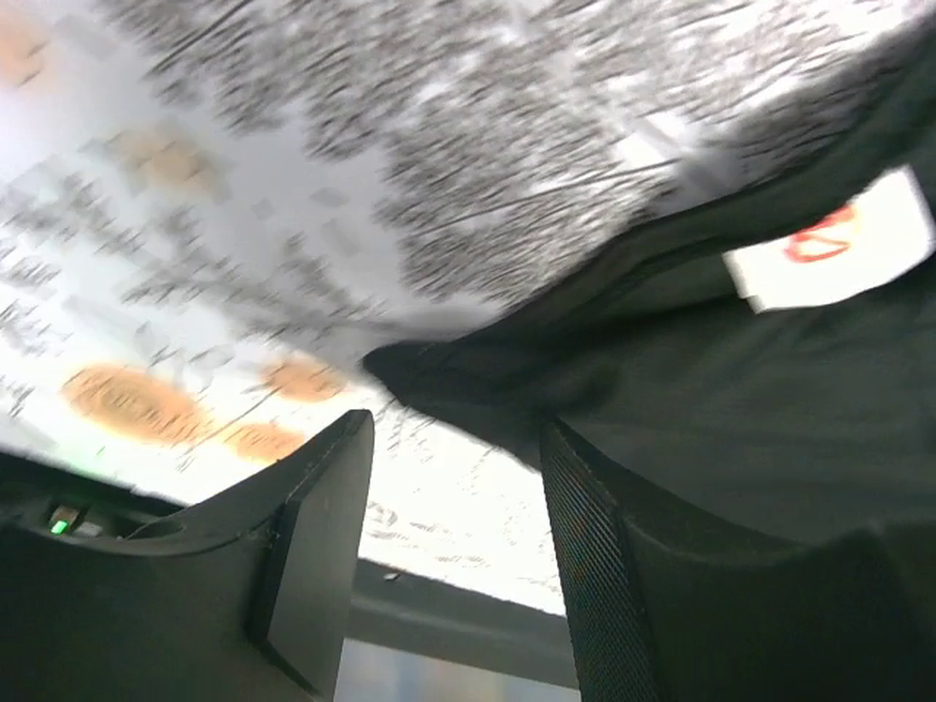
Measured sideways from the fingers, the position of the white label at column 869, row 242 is 7.8 centimetres to the right.
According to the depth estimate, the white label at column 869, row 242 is 10.5 centimetres from the camera.
